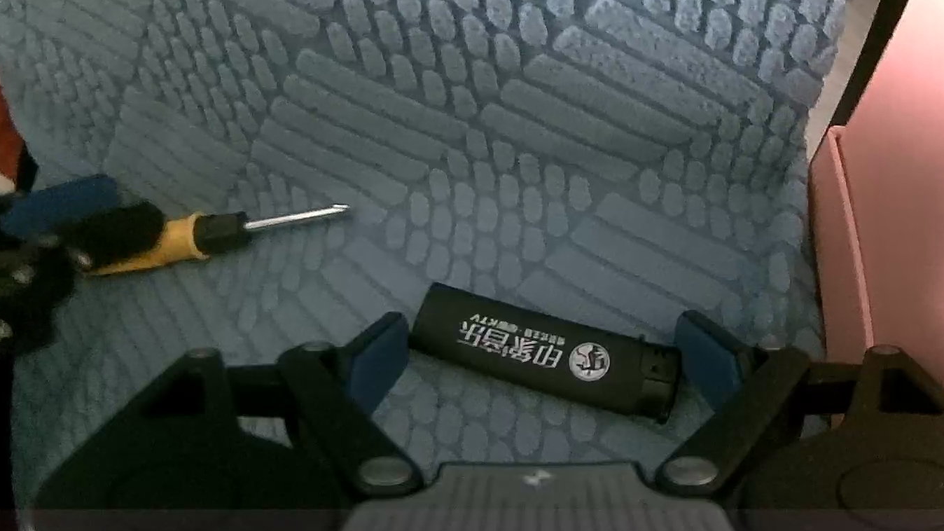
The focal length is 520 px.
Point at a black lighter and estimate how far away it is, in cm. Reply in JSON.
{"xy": [592, 366], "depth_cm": 11.9}
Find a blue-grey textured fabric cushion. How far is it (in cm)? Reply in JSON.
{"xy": [533, 15], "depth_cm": 12.9}
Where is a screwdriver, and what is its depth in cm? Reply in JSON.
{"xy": [199, 236], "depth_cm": 16.0}
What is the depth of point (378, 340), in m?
0.106
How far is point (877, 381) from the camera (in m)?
0.068
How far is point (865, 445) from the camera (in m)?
0.053
